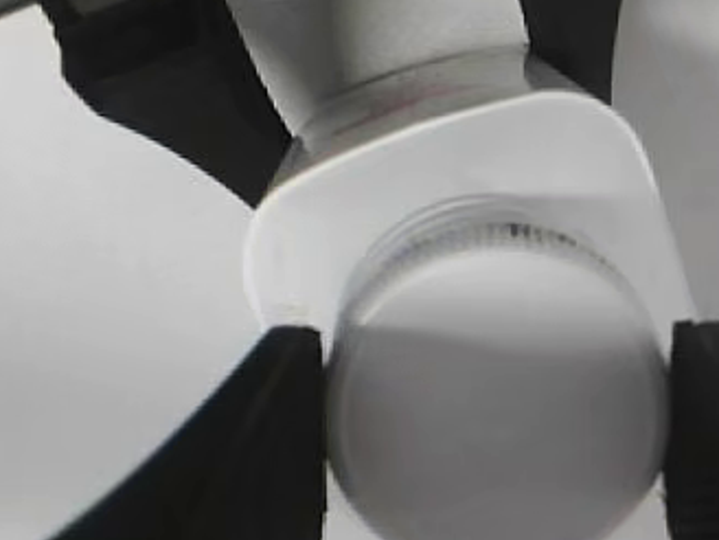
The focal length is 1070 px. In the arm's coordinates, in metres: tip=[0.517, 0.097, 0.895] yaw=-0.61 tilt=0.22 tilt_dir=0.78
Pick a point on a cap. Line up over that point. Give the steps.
Cap: pixel (496, 407)
Spot straight below the gripper: (501, 407)
Offset right in the image ≈ -0.001 m
Offset up in the image ≈ 0.002 m
Image right, in the arm's axes = (cos(yaw), sin(yaw)) = (cos(-0.61), sin(-0.61)) = (0.820, -0.573)
Image up, in the arm's axes = (-sin(yaw), cos(yaw)) = (0.573, 0.820)
Move = offset right · image right + offset up · image up = -0.001 · (0.820, -0.573) + 0.002 · (0.573, 0.820) = (0.000, 0.002) m
Goal = tip + move = (0.517, 0.097) + (0.000, 0.002) = (0.517, 0.099) m
Length of the move = √(0.000² + 0.002²) = 0.002 m
Already lined up (within 0.02 m)? 0.002 < 0.02, so yes
